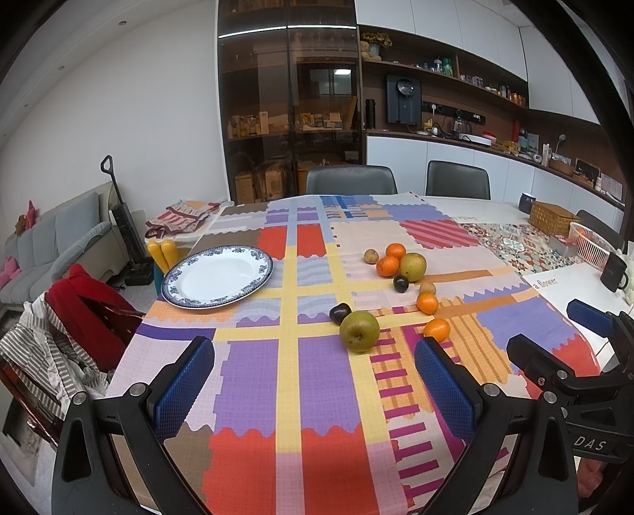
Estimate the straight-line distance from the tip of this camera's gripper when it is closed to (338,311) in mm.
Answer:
191

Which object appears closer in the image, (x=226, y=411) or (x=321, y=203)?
(x=226, y=411)

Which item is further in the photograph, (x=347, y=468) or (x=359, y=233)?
(x=359, y=233)

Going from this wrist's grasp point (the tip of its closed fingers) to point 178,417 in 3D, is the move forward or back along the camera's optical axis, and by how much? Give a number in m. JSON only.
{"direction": "back", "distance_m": 0.063}

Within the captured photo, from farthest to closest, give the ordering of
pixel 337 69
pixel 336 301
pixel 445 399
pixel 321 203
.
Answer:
pixel 337 69 > pixel 321 203 > pixel 336 301 > pixel 445 399

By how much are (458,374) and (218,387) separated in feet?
0.835

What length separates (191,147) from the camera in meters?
1.462

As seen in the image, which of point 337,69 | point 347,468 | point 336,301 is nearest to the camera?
point 347,468

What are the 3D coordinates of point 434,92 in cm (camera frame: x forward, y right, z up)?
(134.4, 92.6, 137.5)

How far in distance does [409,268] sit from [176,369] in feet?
1.213

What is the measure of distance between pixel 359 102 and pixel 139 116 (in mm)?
1638

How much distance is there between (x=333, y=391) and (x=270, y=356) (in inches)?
3.55

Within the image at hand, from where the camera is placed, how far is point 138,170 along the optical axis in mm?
1463

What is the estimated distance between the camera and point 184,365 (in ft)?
0.265

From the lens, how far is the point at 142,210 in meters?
1.642

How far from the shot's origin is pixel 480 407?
0.056 m

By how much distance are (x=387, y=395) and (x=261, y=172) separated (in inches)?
59.05

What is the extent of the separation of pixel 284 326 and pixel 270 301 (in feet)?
0.199

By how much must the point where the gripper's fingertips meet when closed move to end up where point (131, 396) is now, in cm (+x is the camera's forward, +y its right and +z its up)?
(-7.4, -6.2, -0.8)

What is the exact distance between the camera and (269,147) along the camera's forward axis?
1.343 m

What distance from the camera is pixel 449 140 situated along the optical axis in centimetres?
119.2

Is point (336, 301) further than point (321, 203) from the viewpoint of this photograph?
No

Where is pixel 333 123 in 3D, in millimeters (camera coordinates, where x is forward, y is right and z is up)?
(1306, 117, 900)

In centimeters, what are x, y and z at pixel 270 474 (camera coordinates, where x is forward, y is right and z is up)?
(16.0, -4.0, -18.6)

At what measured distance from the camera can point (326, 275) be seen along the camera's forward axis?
0.429 metres

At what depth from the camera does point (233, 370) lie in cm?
26.5

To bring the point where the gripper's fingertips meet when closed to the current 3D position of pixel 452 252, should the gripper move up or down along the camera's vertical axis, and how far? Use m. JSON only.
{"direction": "up", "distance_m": 0.073}
